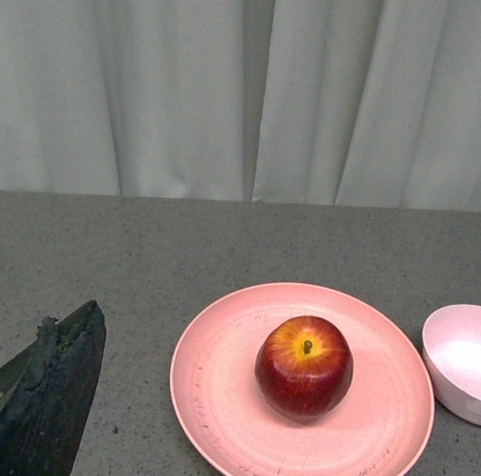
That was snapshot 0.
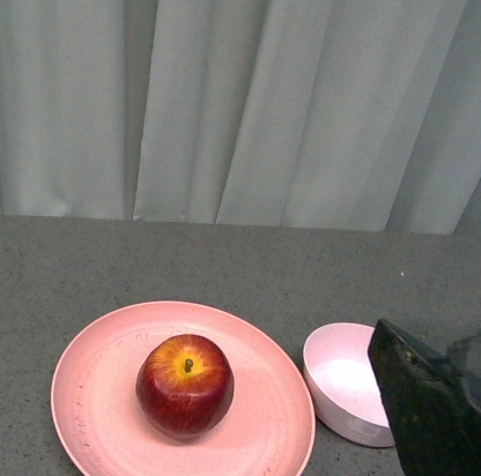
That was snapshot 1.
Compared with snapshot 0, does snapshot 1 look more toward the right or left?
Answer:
Right.
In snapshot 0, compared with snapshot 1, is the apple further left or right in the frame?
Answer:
Right.
